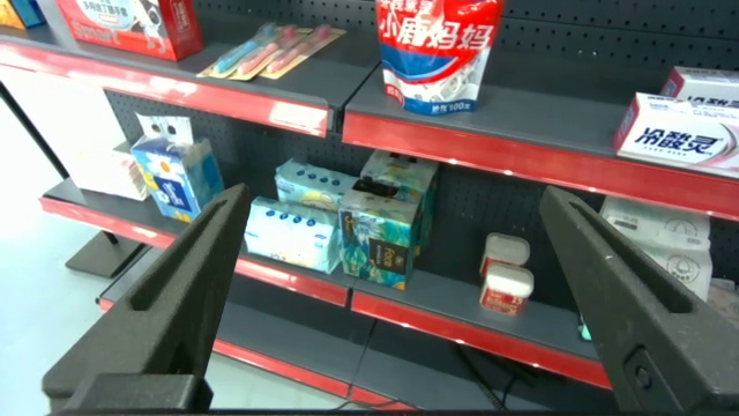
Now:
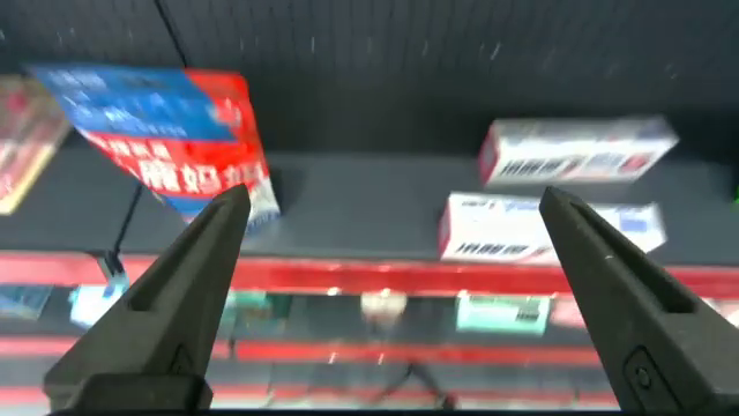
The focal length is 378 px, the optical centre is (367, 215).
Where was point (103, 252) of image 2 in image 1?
[334, 107]
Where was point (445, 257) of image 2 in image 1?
[622, 150]
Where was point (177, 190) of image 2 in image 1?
[419, 45]
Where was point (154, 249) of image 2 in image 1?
[372, 109]
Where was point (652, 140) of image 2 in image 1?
out of view
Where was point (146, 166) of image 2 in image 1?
[406, 23]
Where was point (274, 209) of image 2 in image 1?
[472, 98]
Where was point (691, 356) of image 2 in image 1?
on the gripper
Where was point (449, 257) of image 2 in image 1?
[627, 151]
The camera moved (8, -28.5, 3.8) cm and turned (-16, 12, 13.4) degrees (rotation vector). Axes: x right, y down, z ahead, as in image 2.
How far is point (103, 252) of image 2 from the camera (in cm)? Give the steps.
In image 1: (334, 107)
Lens distortion: small
Corrected for the turn = (334, 107) rotated by (16, -12, -13.4) degrees = (198, -6)
Parallax in y = -6 - 252 = -258 px
Pixels from centre = -6 - 215 = -221 px
Depth = (focal length × move down - pixels from centre × move ahead) / parallax = (378 × (-28.5) - (-221) × 3.8) / (-258) = (-10773 - (-839.8)) / (-258) = -9933.2 / (-258) = 38.5 cm
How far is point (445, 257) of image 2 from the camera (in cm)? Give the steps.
In image 1: (622, 150)
Lens distortion: small
Corrected for the turn = (622, 150) rotated by (16, -12, -13.4) degrees = (507, -3)
Parallax in y = -3 - 257 = -260 px
Pixels from centre = -3 - 215 = -218 px
Depth = (focal length × move down - pixels from centre × move ahead) / parallax = (378 × (-28.5) - (-218) × 3.8) / (-260) = (-10773 - (-828.4)) / (-260) = -9944.6 / (-260) = 38.2 cm
